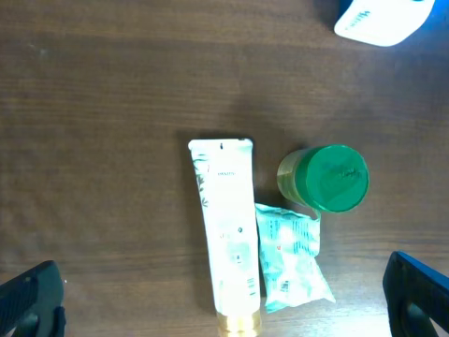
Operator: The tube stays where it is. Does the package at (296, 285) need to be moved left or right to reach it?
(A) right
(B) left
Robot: B
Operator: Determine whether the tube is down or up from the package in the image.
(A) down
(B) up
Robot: B
